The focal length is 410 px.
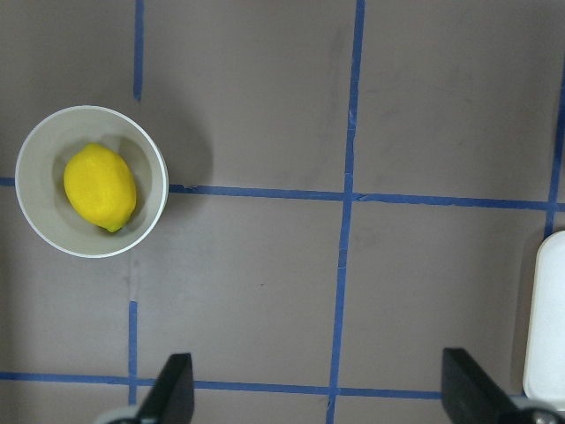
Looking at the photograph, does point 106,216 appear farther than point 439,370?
No

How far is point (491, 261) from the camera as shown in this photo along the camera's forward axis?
485mm

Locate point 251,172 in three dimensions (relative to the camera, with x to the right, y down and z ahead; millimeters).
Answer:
(-38, -45, 473)

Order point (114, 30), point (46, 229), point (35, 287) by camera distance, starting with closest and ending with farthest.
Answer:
point (46, 229), point (114, 30), point (35, 287)

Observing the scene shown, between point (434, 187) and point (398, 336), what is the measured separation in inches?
7.23

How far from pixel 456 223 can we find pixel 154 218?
0.34 metres

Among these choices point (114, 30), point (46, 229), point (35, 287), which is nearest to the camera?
point (46, 229)

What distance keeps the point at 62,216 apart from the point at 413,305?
16.11 inches

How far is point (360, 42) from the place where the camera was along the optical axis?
1.495 feet

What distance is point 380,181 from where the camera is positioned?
0.47 metres

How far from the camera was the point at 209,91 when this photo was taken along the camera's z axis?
0.46 m

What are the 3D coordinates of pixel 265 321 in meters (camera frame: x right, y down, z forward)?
(-0.023, 0.131, 0.493)

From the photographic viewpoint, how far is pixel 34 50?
0.46 meters

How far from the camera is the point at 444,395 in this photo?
138mm

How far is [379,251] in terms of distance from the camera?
0.48 m

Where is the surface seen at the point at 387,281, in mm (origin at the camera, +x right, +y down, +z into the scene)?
(123, 82, 488)

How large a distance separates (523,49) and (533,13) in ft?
0.13

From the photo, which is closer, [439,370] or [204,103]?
[204,103]

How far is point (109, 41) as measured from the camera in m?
0.46

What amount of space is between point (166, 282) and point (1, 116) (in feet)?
0.88

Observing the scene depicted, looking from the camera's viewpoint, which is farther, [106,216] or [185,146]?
[185,146]

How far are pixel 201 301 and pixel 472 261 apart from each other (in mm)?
325

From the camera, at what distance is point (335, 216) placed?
0.48 metres
